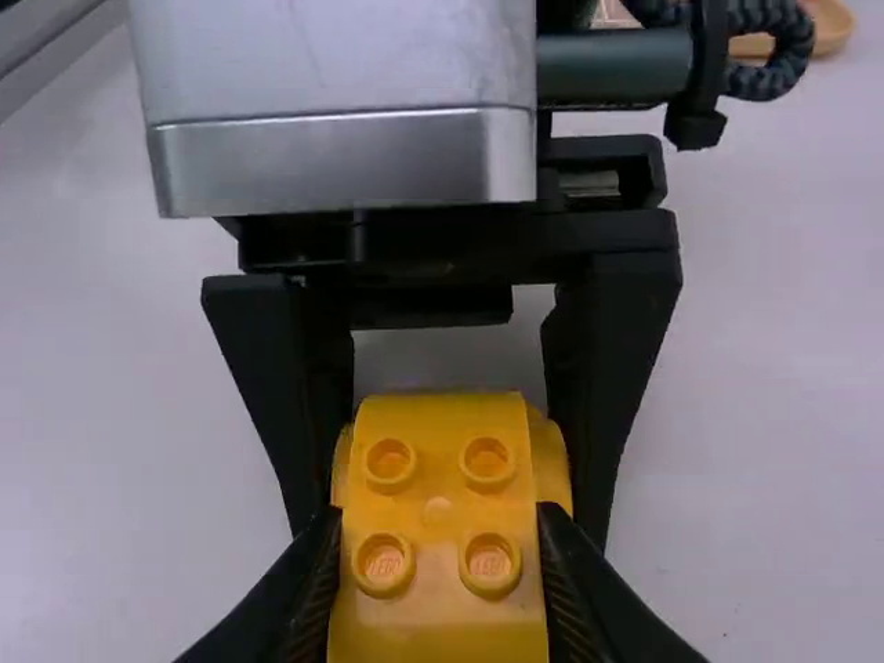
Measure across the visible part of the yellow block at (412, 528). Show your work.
True span ≈ 3.1 cm
Endpoints: (343, 528), (536, 528)
Span in the image = 536 − 343 = 193 px
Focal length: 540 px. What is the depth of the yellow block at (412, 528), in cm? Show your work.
Distance = focal length × true span ÷ span in the image = 540 × 3.1 ÷ 193 = 8.7 cm
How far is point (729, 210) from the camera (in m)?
0.227
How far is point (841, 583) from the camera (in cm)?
13.5
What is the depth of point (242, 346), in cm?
10.9
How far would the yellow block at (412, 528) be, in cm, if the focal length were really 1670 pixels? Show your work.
Distance = focal length × true span ÷ span in the image = 1670 × 3.1 ÷ 193 = 26.8 cm
